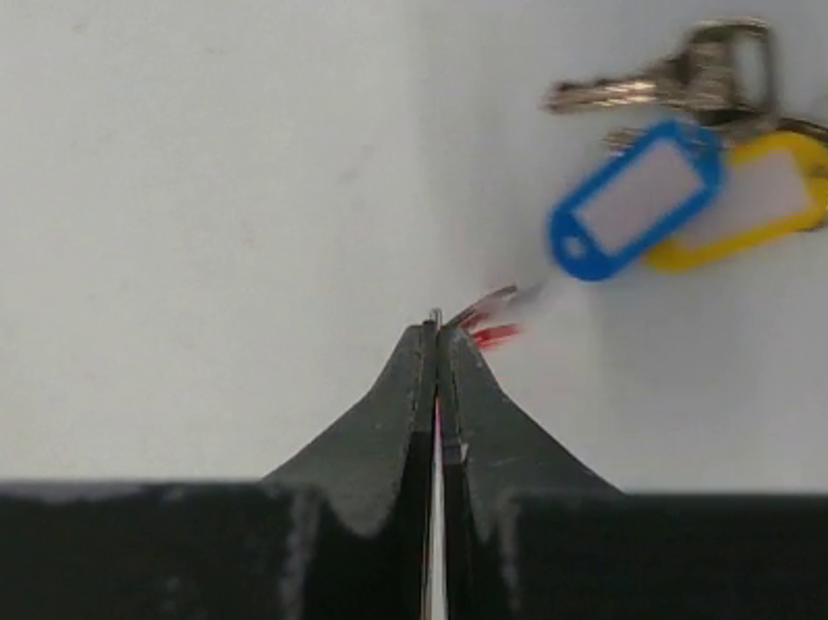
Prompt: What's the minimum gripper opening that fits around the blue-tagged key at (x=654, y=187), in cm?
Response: About 2.2 cm.

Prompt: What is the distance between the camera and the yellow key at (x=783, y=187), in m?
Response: About 0.184 m.

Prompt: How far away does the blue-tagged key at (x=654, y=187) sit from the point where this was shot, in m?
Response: About 0.194 m.

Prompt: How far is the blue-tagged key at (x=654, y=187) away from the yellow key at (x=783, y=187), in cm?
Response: About 2.9 cm.

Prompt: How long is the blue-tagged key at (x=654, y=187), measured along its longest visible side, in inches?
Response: About 1.9 in.

